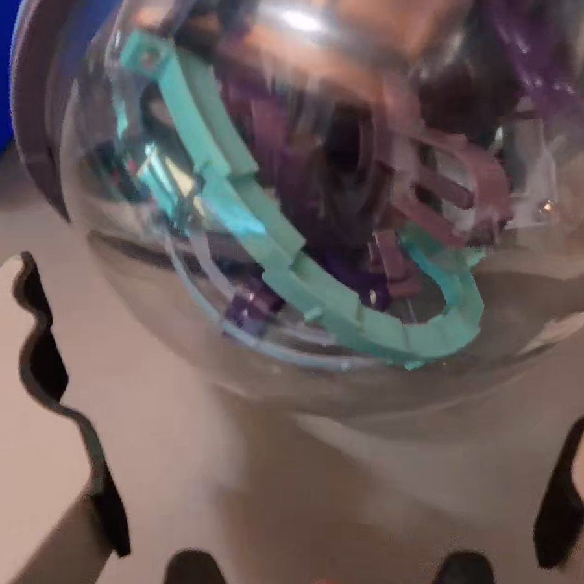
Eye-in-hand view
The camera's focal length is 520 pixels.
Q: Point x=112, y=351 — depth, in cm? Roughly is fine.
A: 23
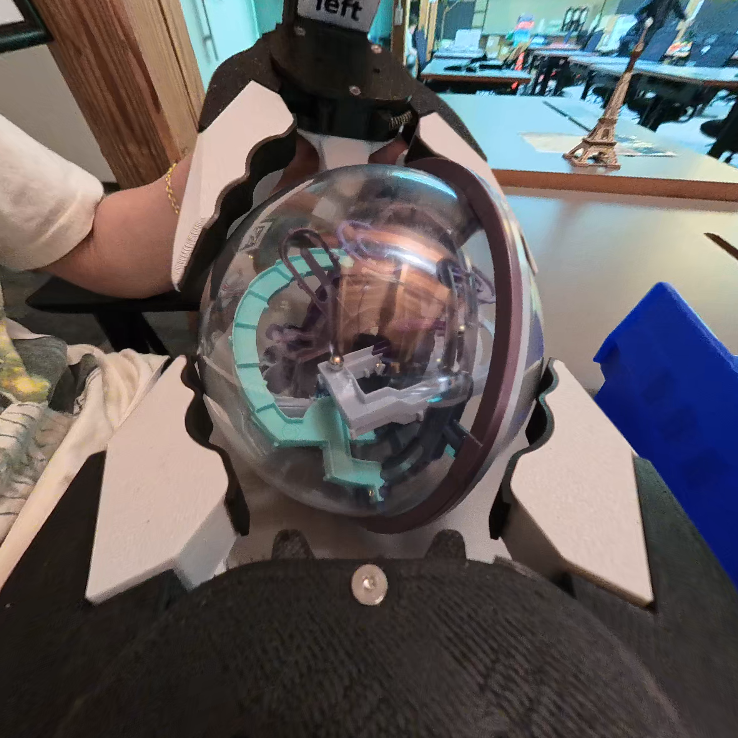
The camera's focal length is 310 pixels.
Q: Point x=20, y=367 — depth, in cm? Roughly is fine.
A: 23
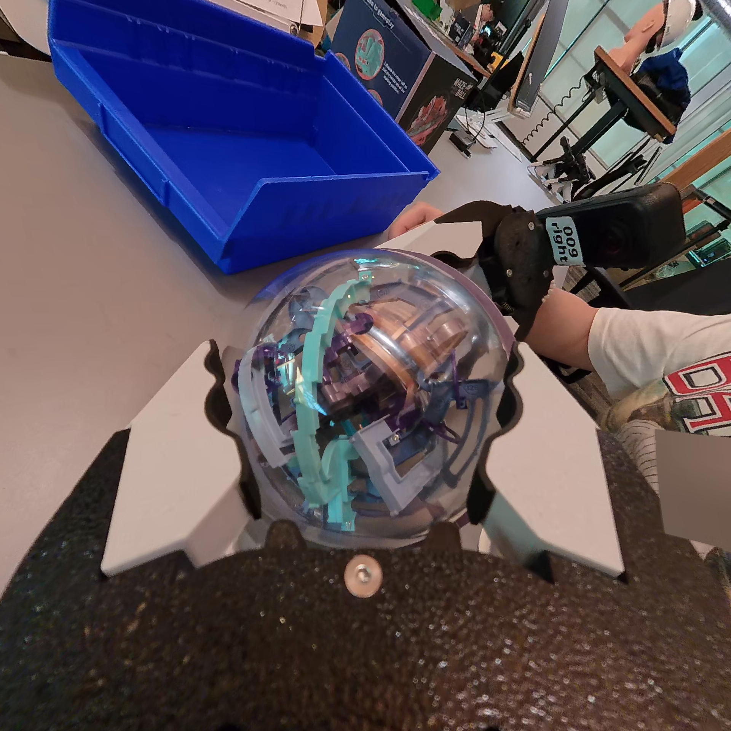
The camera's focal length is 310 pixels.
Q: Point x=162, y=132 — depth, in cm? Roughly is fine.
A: 31
